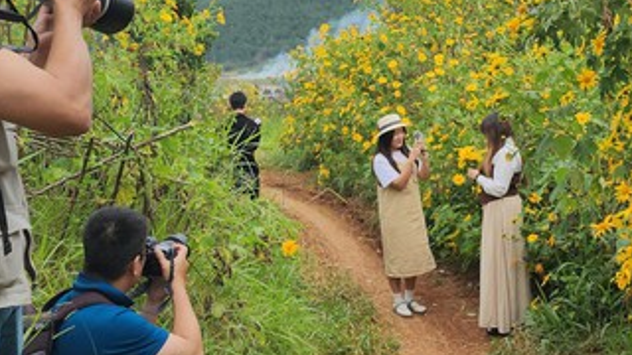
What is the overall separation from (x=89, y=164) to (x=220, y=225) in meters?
0.88

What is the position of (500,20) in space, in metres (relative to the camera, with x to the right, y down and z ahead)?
(1.82, -1.55, 9.04)

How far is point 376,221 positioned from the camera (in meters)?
9.23

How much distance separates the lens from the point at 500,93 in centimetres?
622

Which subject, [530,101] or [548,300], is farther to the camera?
[548,300]

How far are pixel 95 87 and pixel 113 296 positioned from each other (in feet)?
7.11

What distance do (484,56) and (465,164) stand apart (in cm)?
124

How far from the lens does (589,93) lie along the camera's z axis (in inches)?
174

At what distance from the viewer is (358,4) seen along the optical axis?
41.5ft

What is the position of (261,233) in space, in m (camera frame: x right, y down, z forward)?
(-0.28, 0.29, 4.83)

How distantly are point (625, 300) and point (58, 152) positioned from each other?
310 centimetres

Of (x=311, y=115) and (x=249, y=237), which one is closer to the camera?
(x=249, y=237)

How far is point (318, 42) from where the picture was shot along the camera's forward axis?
12.0m

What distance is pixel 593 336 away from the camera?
17.1 feet

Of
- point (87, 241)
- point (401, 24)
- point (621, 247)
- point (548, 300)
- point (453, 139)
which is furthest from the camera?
point (401, 24)

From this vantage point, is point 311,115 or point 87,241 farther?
point 311,115

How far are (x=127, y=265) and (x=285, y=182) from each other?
9417mm

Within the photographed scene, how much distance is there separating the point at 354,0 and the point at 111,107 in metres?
8.67

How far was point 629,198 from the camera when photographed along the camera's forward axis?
3.65 metres

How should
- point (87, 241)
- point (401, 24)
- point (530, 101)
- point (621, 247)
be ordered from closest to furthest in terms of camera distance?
point (87, 241), point (621, 247), point (530, 101), point (401, 24)

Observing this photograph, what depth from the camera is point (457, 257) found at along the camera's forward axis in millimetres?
7630

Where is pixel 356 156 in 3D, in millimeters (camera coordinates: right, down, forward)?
(454, -233, 10381)

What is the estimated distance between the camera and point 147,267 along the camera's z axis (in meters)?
2.83
